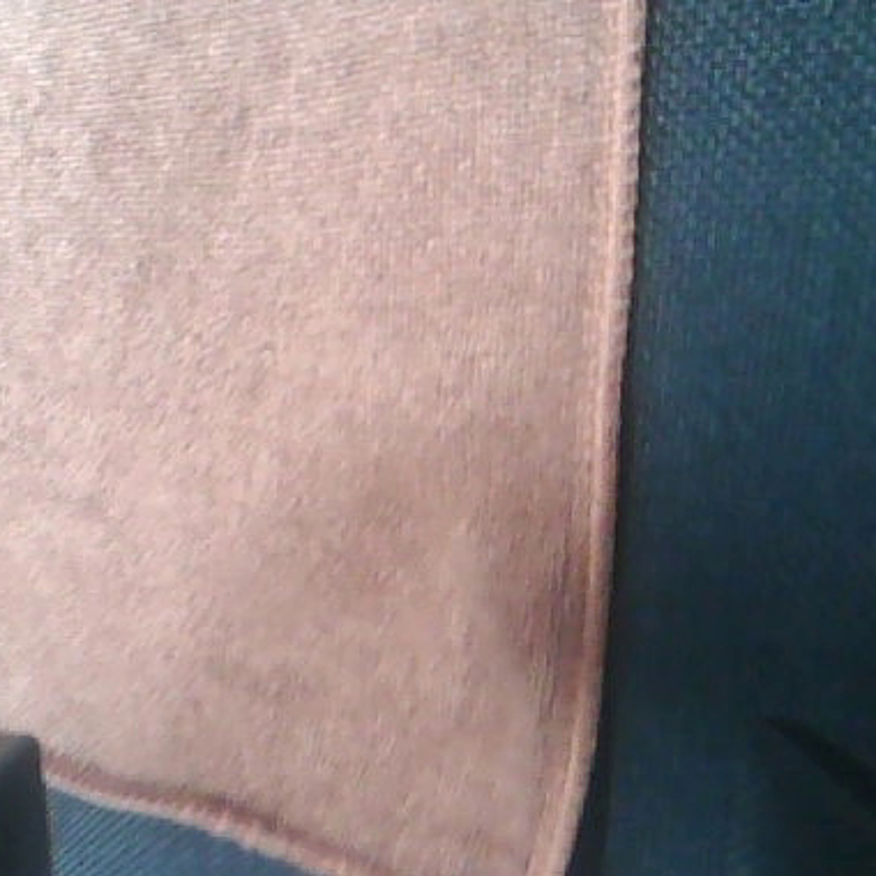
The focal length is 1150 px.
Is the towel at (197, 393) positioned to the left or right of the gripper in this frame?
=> left
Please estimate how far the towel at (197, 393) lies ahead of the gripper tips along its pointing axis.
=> roughly 8.5cm
